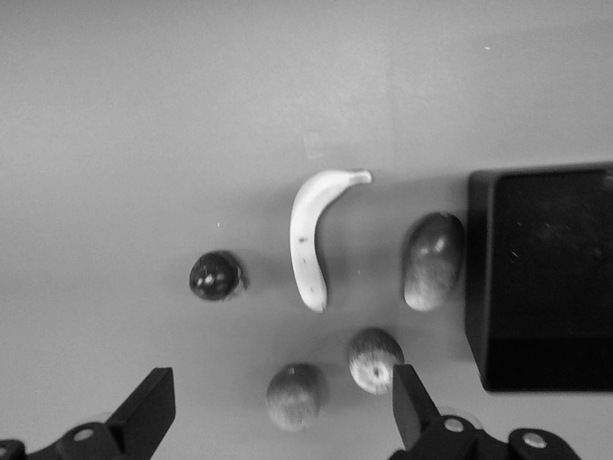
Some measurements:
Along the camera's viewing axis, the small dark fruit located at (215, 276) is 18 inches out.
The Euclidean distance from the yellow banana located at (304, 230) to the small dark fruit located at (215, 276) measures 5 inches.
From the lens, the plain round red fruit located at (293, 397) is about 19 inches away.
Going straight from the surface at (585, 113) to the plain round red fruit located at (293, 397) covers 19 inches.
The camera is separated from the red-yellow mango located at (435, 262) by 16 inches.
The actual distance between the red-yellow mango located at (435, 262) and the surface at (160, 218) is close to 14 inches.
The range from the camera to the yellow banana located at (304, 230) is 17 inches.
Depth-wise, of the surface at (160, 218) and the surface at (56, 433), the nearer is the surface at (160, 218).
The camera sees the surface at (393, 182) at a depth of 18 inches.
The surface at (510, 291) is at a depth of 18 inches.
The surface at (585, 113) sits 16 inches from the camera.
